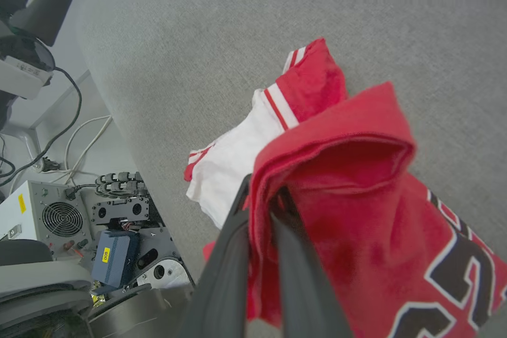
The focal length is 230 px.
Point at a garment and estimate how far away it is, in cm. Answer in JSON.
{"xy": [307, 89], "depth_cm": 17.9}
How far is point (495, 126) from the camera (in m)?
0.156
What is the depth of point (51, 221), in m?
0.642
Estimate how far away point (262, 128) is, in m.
0.189
